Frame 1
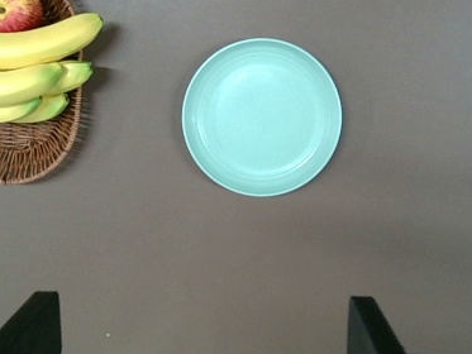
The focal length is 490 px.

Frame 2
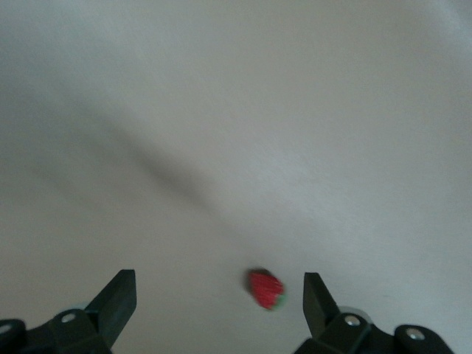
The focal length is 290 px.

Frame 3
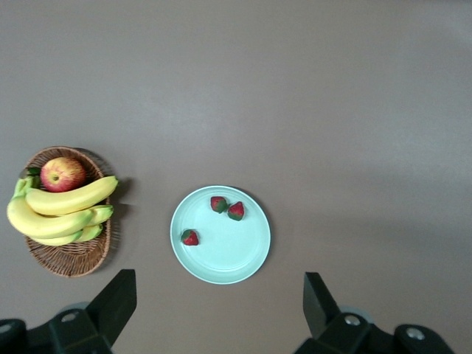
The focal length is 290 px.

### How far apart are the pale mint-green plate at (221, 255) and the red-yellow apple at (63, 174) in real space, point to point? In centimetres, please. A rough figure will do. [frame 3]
34 cm.

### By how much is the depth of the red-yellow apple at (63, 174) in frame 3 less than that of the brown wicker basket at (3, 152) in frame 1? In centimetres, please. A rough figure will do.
11 cm.

